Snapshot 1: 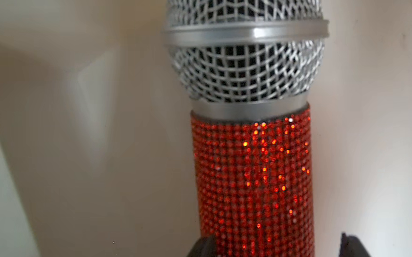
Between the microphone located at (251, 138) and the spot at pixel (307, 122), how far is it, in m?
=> approximately 0.018 m
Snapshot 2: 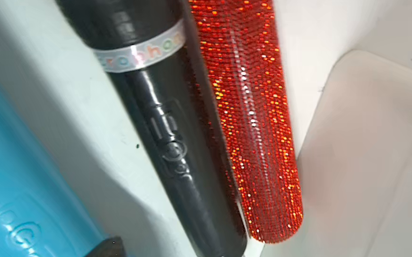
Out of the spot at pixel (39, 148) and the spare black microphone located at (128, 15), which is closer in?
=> the spare black microphone located at (128, 15)
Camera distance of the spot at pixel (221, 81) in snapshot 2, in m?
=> approximately 0.149 m
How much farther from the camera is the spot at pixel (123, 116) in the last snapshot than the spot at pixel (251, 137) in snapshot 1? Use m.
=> 0.093 m
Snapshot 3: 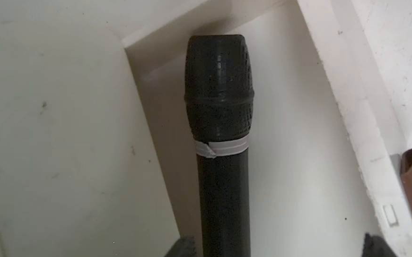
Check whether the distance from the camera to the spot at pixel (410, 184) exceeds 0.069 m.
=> yes
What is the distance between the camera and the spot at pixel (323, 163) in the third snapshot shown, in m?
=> approximately 0.213 m
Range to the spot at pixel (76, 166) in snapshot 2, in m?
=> approximately 0.181 m
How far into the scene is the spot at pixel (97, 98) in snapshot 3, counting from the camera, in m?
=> approximately 0.153 m
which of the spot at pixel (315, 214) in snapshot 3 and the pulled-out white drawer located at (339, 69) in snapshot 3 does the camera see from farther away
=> the spot at pixel (315, 214) in snapshot 3
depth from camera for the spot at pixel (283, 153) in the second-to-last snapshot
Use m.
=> approximately 0.173 m
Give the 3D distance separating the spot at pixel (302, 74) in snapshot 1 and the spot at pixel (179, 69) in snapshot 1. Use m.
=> approximately 0.034 m
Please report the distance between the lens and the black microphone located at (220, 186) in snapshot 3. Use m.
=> approximately 0.211 m
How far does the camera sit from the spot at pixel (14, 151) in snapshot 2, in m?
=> approximately 0.141 m
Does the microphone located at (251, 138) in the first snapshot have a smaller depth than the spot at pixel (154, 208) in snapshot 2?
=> yes
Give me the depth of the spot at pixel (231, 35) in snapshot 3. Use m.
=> approximately 0.190 m
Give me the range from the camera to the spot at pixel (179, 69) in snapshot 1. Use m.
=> approximately 0.090 m
